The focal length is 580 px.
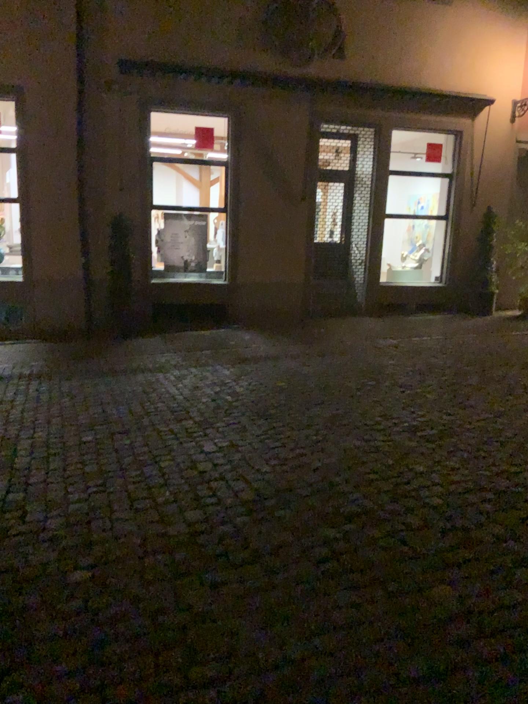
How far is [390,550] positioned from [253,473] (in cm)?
132

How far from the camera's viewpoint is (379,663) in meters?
2.17

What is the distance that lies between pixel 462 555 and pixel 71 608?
73.1 inches

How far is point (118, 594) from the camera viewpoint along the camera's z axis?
8.68ft

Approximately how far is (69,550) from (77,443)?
177 cm

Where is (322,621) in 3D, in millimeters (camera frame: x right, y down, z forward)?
(243, 1144, 2406)

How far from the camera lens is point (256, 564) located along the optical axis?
9.39 feet

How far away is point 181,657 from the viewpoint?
2221 millimetres

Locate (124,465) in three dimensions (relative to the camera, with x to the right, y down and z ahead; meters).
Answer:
(-1.01, 0.88, 4.25)

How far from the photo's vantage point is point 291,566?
111 inches

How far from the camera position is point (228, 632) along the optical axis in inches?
92.5

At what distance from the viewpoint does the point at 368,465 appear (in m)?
4.17

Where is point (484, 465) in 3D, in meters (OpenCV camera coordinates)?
(1.55, 0.85, 4.09)

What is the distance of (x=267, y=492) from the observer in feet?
12.2

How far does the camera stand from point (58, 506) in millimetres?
3566
